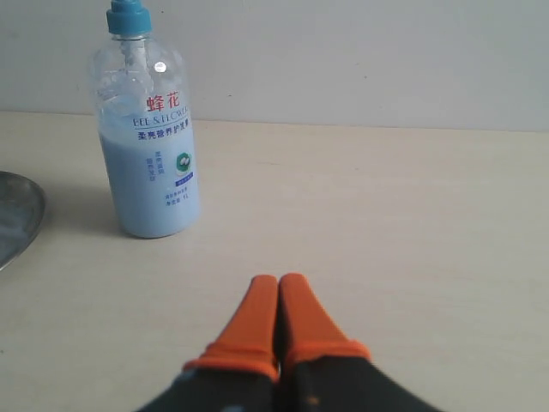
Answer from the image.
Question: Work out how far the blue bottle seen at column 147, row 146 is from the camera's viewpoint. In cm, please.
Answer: 37.3 cm

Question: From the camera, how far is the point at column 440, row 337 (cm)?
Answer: 32.9 cm

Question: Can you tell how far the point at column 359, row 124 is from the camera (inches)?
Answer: 26.5 in

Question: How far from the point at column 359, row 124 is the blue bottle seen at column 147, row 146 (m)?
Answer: 0.396 m

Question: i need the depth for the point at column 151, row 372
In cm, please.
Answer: 30.1 cm

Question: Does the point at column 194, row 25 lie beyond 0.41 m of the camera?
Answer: Yes

